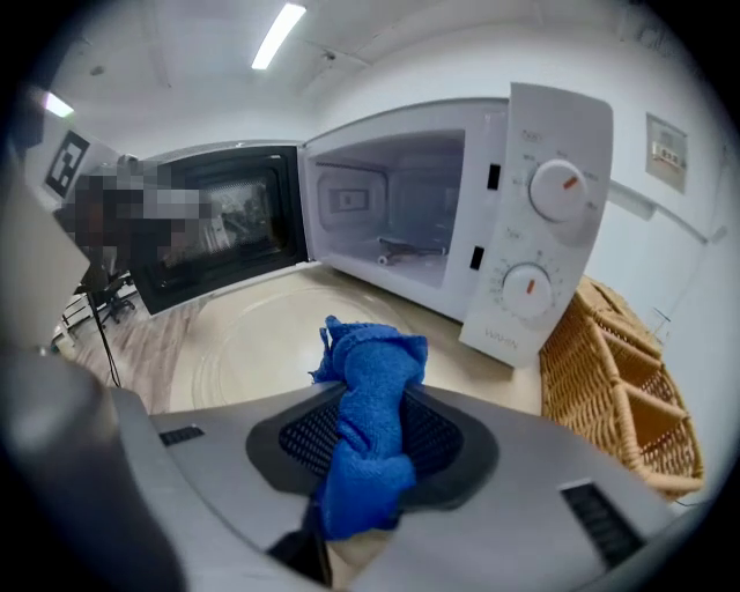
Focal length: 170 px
(1) Can you measure the cloth located at (371, 405) to the spot at pixel (527, 256)? No need to be exact. Answer 'N/A' if you can't see it.
Solution: approx. 0.16 metres
(2) Work out how far the spot at pixel (415, 272) is from the camera's viewpoint. No need to be exact.
Solution: approx. 0.27 metres
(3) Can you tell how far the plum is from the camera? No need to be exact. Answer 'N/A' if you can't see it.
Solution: N/A
